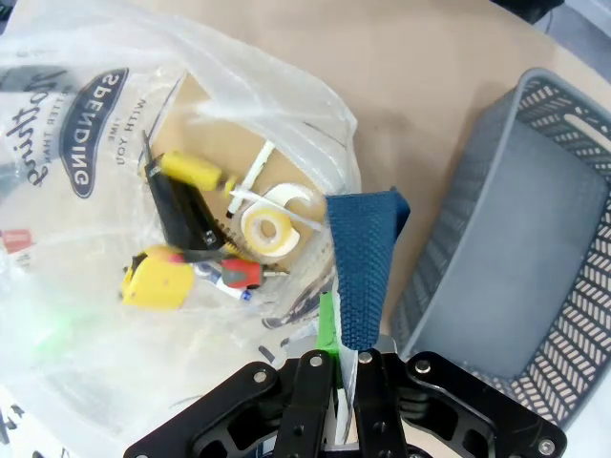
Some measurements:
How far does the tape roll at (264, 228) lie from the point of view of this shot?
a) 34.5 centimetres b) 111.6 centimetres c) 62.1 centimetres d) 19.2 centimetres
a
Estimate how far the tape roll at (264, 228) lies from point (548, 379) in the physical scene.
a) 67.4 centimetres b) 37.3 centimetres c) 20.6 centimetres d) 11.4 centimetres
b
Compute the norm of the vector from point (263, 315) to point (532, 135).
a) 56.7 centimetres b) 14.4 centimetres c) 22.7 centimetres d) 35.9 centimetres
d
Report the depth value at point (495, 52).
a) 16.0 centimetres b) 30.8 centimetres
b
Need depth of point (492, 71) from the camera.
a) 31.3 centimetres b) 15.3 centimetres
a
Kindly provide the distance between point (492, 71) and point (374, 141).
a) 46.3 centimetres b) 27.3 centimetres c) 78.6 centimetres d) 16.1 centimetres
d
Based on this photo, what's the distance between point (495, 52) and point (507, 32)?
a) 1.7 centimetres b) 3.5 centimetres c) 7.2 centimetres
b
